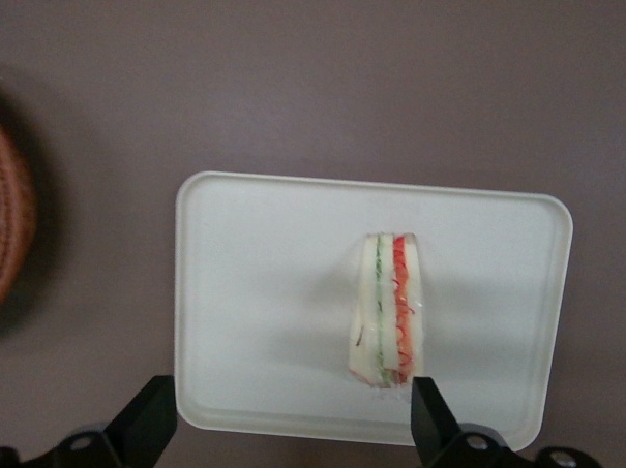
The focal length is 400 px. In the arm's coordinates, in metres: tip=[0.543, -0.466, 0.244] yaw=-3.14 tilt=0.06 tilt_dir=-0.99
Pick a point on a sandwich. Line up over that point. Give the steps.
Sandwich: pixel (386, 310)
Going straight down, the gripper lands at: (320, 278)
Error right in the picture ≈ 0.057 m
Error up in the picture ≈ -0.016 m
Picture right, in the arm's axes = (cos(yaw), sin(yaw)) = (cos(-3.14), sin(-3.14)) = (-1.000, -0.002)
Picture up, in the arm's axes = (-sin(yaw), cos(yaw)) = (0.002, -1.000)
Move = error right × picture right + error up × picture up = 0.057 × (-1.000, -0.002) + (-0.016) × (0.002, -1.000) = (-0.057, 0.016) m
Target = tip + move = (0.543, -0.466) + (-0.057, 0.016) = (0.486, -0.450) m
Length of the move = √((-0.057)² + 0.016²) = 0.059 m
Lined up to begin with (within 0.02 m)? 0.059 ≥ 0.02, so no
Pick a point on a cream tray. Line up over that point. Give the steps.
Cream tray: pixel (262, 310)
Going straight down, the gripper lands at: (320, 278)
Error right in the picture ≈ -0.059 m
Error up in the picture ≈ -0.032 m
Picture right, in the arm's axes = (cos(yaw), sin(yaw)) = (cos(-3.14), sin(-3.14)) = (-1.000, -0.002)
Picture up, in the arm's axes = (-sin(yaw), cos(yaw)) = (0.002, -1.000)
Move = error right × picture right + error up × picture up = -0.059 × (-1.000, -0.002) + (-0.032) × (0.002, -1.000) = (0.059, 0.032) m
Target = tip + move = (0.543, -0.466) + (0.059, 0.032) = (0.602, -0.434) m
Length of the move = √(0.059² + 0.032²) = 0.067 m
Lined up to begin with (within 0.02 m)? 0.067 ≥ 0.02, so no
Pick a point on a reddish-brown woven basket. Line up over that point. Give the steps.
Reddish-brown woven basket: pixel (8, 227)
Going straight down, the gripper lands at: (320, 278)
Error right in the picture ≈ -0.268 m
Error up in the picture ≈ 0.056 m
Picture right, in the arm's axes = (cos(yaw), sin(yaw)) = (cos(-3.14), sin(-3.14)) = (-1.000, -0.002)
Picture up, in the arm's axes = (-sin(yaw), cos(yaw)) = (0.002, -1.000)
Move = error right × picture right + error up × picture up = -0.268 × (-1.000, -0.002) + 0.056 × (0.002, -1.000) = (0.268, -0.055) m
Target = tip + move = (0.543, -0.466) + (0.268, -0.055) = (0.811, -0.521) m
Length of the move = √(0.268² + (-0.055)²) = 0.274 m
Lined up to begin with (within 0.02 m)? 0.274 ≥ 0.02, so no
